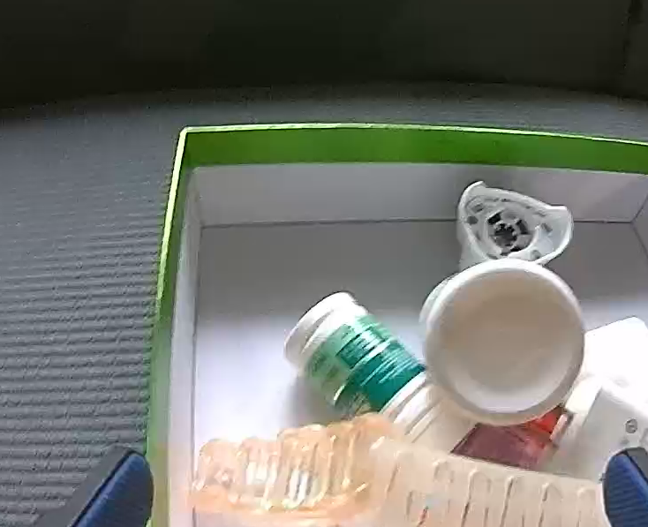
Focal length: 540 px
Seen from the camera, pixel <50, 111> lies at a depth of 361 millimetres.
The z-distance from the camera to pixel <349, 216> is 291 millimetres.
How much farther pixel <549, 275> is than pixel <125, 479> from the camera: 53 millimetres.
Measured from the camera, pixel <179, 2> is 375 millimetres away.
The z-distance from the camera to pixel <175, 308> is 210 millimetres.
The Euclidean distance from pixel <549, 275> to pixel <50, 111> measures 365 millimetres.
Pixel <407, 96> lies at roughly 399 millimetres from the camera.
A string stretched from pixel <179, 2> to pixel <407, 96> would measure 193 millimetres.
